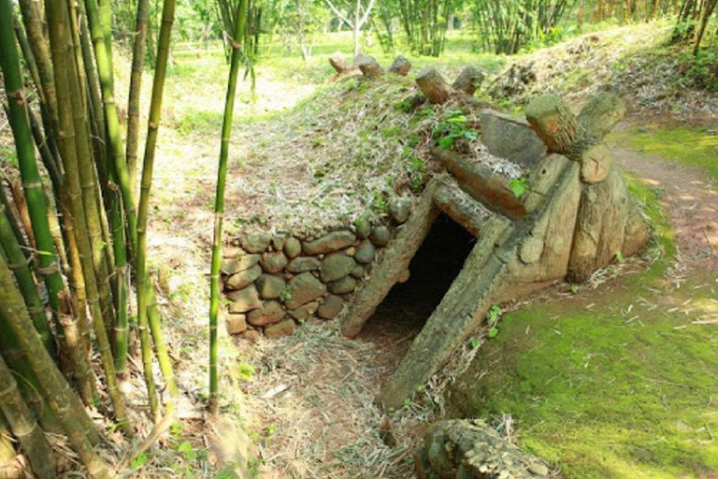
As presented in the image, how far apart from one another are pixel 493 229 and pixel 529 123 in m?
0.72

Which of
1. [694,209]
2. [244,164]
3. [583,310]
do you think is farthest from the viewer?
[244,164]

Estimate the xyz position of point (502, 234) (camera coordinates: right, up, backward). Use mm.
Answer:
(954, 34, -3473)

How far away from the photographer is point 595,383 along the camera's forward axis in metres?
2.78

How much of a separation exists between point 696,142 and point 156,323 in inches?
211

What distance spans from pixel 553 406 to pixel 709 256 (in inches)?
74.5

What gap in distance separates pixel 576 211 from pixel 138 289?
108 inches

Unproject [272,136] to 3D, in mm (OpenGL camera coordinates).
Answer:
(-1034, 1235, -6246)

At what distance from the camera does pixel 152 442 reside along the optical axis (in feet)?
6.81

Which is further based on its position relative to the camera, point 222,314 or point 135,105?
point 222,314

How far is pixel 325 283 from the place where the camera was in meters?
4.25

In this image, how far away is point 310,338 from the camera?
4152 millimetres

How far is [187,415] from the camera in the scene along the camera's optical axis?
93.4 inches

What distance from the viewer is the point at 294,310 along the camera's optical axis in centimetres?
421

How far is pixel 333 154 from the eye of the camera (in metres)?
5.00

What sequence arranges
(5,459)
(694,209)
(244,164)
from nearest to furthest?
(5,459) < (694,209) < (244,164)

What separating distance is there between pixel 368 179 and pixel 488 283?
1542mm

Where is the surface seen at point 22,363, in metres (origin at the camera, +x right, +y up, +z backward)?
(-1.02, -0.37, -1.58)

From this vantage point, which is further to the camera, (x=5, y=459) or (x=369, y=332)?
(x=369, y=332)

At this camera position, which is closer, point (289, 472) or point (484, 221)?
point (289, 472)

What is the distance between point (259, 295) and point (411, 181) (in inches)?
59.8

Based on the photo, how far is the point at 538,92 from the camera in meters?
7.71

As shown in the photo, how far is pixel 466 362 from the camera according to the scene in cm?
321
